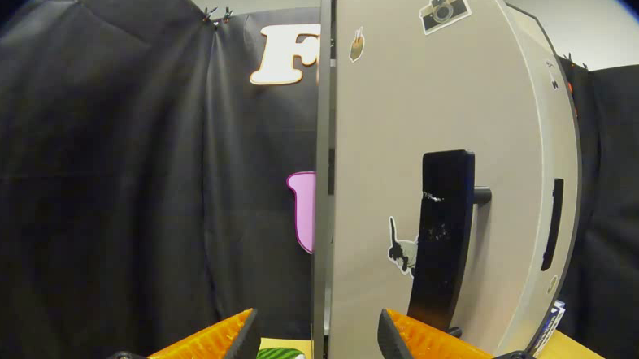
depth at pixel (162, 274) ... 22.1in
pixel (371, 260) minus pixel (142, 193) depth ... -11.7in
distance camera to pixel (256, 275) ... 30.2in
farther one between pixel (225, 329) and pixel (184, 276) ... pixel (184, 276)
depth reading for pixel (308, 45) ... 30.9in
